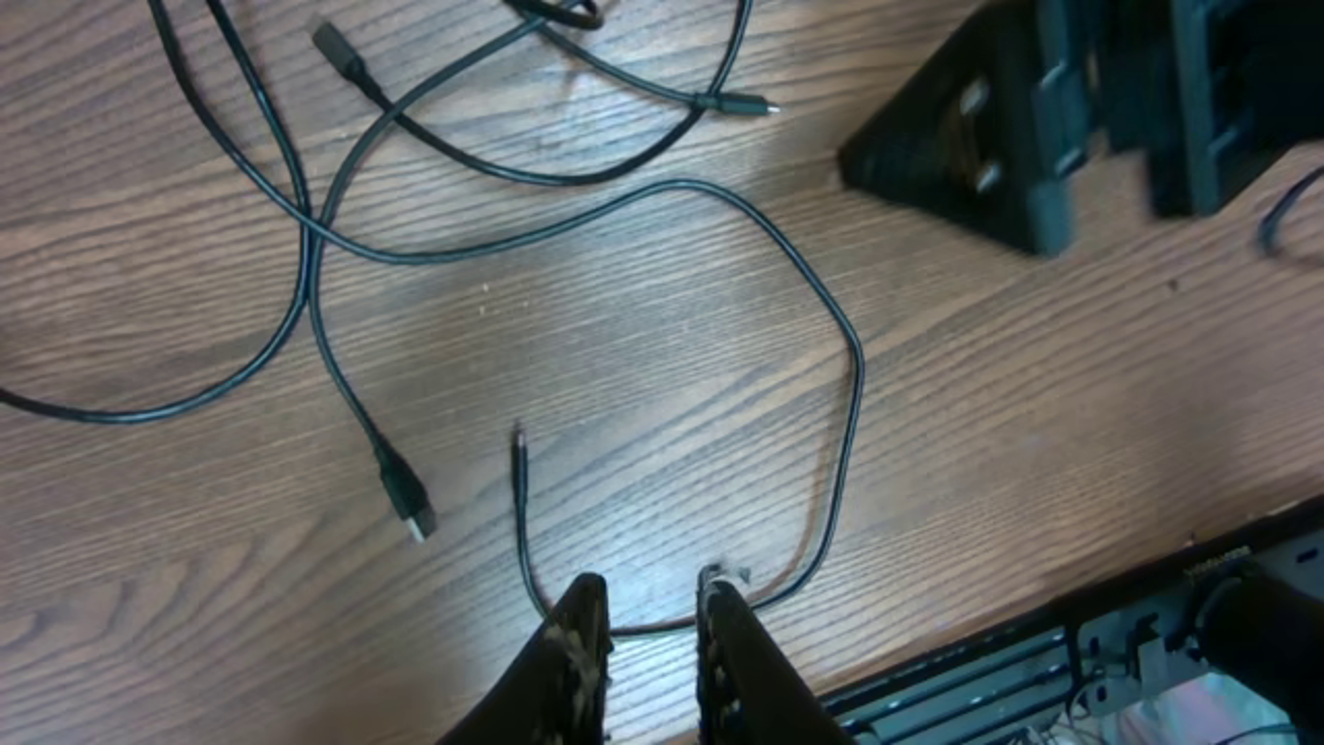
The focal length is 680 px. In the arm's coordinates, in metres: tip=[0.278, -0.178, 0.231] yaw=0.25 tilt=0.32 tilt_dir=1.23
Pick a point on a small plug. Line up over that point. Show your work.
Small plug: at (402, 483)
Going straight down, the gripper lands at: (571, 350)
Offset right in the image ≈ -0.082 m
Offset up in the image ≈ -0.062 m
Image right, in the arm's axes = (cos(yaw), sin(yaw)) = (cos(0.25), sin(0.25)) = (0.969, 0.247)
Image up, in the arm's axes = (-sin(yaw), cos(yaw)) = (-0.247, 0.969)
Move = offset right * image right + offset up * image up = -0.082 * (0.969, 0.247) + (-0.062) * (-0.247, 0.969) = (-0.064, -0.080) m
New position = tip + move = (0.278, -0.178) + (-0.064, -0.080) = (0.214, -0.258) m
Length of the move = sqrt((-0.064)^2 + (-0.080)^2) = 0.102 m
Lined up before the move (within 0.02 m)? 0.102 >= 0.02, so no
